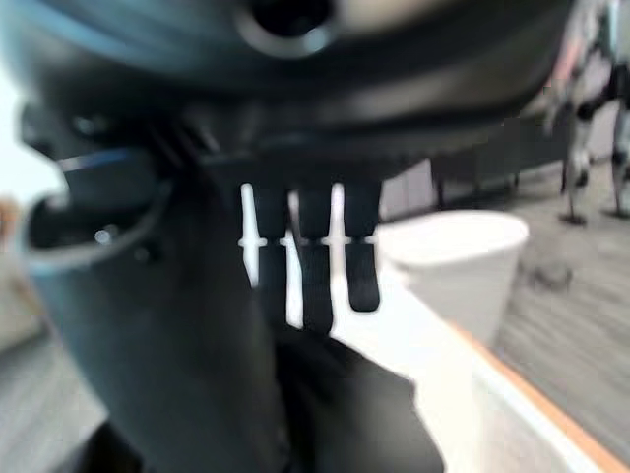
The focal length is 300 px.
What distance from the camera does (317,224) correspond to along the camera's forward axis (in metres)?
0.114

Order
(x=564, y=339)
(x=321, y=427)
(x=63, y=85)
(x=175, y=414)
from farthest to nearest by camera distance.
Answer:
(x=564, y=339) → (x=321, y=427) → (x=175, y=414) → (x=63, y=85)

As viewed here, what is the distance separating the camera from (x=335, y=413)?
8.9 centimetres

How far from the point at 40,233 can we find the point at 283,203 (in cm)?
7.4

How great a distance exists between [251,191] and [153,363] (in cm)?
6.4

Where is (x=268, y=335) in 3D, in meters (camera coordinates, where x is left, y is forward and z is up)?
(0.013, 0.083, -0.025)

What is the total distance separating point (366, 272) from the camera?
114 millimetres

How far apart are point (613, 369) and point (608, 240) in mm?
790

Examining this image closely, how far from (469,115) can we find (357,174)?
0.099ft

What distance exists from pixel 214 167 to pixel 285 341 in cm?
5.7

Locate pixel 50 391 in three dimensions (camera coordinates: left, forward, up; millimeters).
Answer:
(1018, 1133, -560)

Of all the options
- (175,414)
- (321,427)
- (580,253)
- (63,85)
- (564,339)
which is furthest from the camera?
(580,253)

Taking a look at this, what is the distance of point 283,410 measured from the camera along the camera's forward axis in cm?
8.6

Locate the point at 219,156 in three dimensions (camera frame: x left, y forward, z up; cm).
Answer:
(2.0, 6.3, 1.9)

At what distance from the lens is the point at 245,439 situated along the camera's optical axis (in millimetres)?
76

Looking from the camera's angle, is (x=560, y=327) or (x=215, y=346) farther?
(x=560, y=327)

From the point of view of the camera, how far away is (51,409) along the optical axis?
40.91 inches

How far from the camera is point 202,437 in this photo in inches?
2.71

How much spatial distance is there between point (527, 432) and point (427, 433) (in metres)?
0.108

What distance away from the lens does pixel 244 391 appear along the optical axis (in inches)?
2.86

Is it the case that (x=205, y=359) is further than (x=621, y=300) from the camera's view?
No

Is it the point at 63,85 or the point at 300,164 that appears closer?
the point at 63,85

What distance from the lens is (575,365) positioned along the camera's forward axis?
2.440ft
